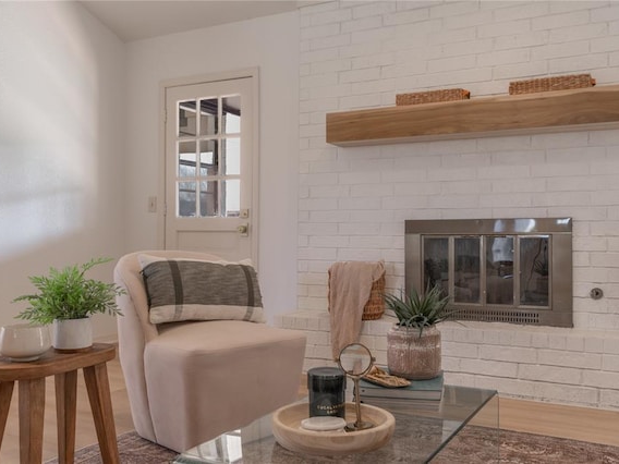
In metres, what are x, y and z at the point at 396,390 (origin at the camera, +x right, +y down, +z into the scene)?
(0.25, 0.45, 1.81)

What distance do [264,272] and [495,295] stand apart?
62.5 inches

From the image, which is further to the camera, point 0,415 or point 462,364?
point 462,364

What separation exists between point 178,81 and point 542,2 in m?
2.64

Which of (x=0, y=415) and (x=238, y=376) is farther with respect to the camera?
(x=238, y=376)

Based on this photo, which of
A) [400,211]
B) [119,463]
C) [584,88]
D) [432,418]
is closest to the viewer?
[432,418]

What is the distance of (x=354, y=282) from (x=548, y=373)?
1.16 m

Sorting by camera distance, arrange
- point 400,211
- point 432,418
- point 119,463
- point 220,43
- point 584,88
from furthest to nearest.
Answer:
point 220,43
point 400,211
point 584,88
point 119,463
point 432,418

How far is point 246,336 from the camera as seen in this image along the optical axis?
97.1 inches

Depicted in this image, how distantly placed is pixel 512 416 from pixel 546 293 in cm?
85

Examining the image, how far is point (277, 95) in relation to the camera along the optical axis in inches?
173

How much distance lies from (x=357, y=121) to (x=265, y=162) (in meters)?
0.89

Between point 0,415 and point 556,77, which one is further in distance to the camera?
point 556,77

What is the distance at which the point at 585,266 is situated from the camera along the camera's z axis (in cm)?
343

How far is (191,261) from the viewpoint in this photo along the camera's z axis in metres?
2.72

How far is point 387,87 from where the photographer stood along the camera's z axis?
3.98 metres

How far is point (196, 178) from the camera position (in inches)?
187

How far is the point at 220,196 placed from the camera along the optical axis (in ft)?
15.2

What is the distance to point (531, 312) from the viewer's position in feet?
11.6

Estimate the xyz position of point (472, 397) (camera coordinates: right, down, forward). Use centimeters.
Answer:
(49, 50, 191)

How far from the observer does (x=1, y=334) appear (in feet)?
5.92

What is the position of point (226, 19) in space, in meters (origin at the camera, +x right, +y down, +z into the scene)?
(-0.60, -1.53, 4.55)

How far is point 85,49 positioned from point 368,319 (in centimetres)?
289
